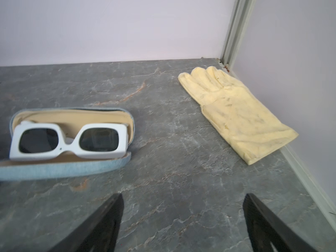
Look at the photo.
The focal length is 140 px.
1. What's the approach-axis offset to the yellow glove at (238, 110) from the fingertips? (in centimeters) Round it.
roughly 20 cm
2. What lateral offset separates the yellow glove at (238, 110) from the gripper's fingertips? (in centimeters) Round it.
right 11 cm
